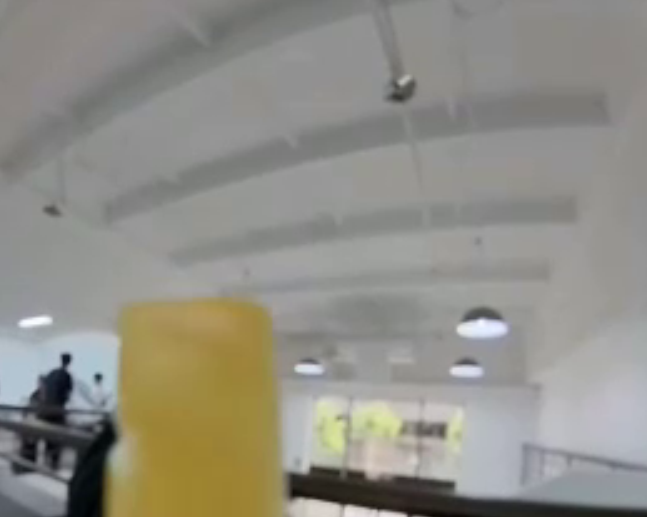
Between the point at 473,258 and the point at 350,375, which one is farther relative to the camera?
the point at 350,375

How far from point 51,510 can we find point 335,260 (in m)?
5.066

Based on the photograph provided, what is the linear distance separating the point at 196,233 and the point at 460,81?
3741 mm

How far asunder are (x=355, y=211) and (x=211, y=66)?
106.61 inches

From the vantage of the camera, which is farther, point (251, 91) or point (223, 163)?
point (223, 163)

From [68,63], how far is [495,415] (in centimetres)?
742.7

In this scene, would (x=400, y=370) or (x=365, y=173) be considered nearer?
(x=365, y=173)

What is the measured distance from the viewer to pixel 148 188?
4458mm

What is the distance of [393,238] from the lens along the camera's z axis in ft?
16.601

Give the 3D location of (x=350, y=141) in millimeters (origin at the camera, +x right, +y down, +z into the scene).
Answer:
(277, -1106, 3801)

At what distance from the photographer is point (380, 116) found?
363.3 centimetres

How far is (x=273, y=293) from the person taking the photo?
253.60 inches

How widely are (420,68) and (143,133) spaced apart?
8.098 feet

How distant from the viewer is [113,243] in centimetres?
500.1

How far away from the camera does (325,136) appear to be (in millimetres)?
3873

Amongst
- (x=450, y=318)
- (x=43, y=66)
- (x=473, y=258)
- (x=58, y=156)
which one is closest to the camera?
(x=43, y=66)

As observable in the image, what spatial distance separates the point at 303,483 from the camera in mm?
908

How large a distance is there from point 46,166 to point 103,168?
63.4 cm

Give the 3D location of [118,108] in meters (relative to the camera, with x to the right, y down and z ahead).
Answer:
(-1.567, -1.336, 2.877)

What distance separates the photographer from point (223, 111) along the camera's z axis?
341.7 centimetres

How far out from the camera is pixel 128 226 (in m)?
4.901

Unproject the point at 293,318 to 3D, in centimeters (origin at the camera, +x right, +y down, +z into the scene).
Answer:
(-53.7, 110.3, 713.0)

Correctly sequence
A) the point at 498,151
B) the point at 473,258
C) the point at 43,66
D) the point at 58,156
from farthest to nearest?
the point at 473,258 → the point at 498,151 → the point at 58,156 → the point at 43,66
